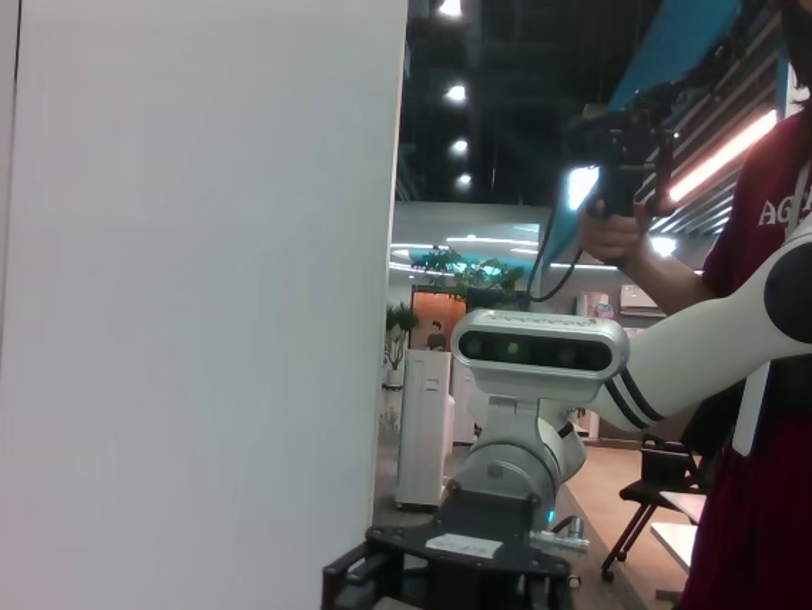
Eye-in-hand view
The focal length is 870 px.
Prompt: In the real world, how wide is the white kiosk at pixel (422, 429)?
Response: 0.8 ft

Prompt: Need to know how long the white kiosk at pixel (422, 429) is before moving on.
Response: 2.5 ft

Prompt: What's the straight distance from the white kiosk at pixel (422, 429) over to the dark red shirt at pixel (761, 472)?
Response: 11.1 ft

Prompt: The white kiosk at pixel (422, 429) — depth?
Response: 13.8 ft

